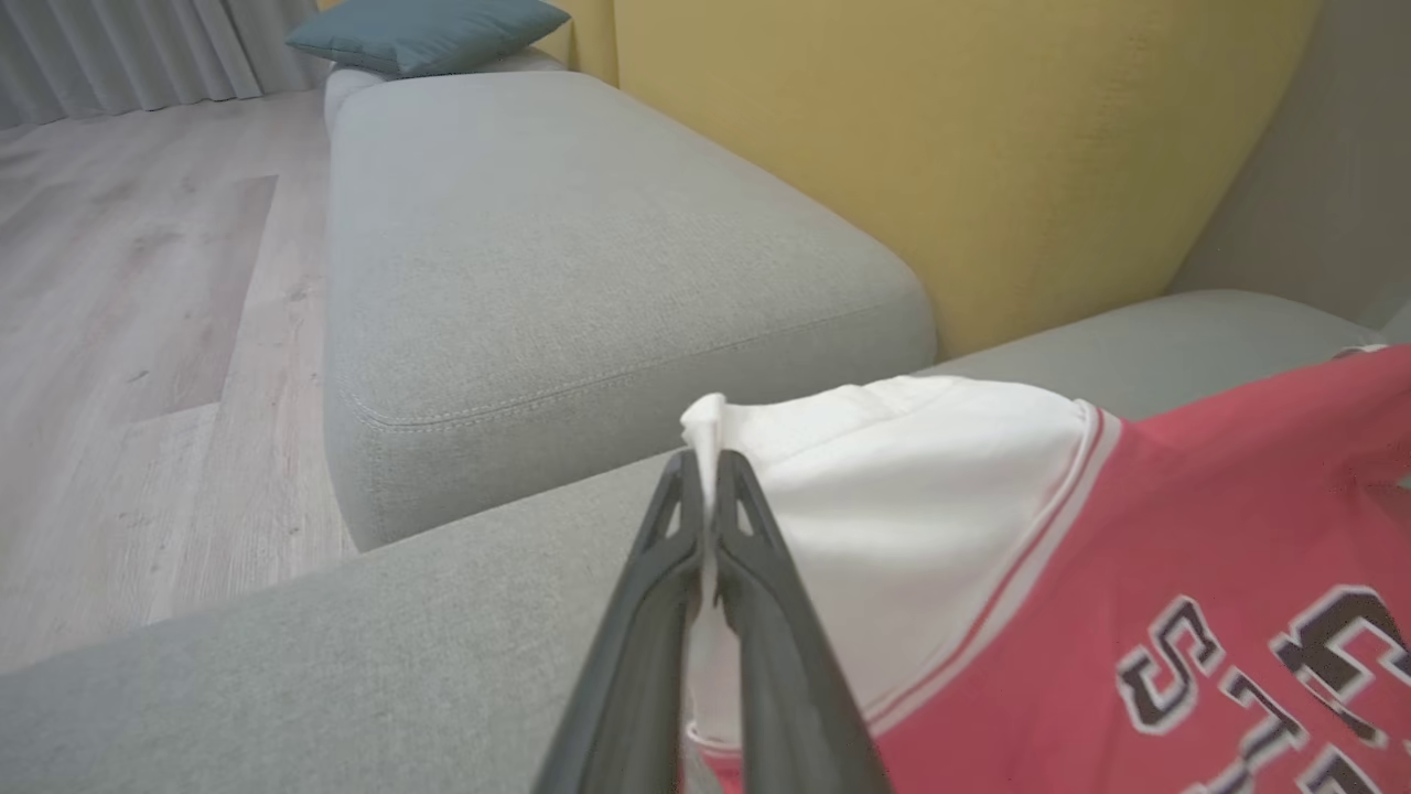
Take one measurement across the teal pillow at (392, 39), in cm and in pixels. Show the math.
True span ~ 57.3 cm
Edge pixels: (288, 39), (539, 39)
Span in the image = 539 - 288 = 251 px
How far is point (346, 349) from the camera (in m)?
0.414
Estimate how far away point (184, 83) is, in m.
2.335
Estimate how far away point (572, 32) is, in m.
1.350
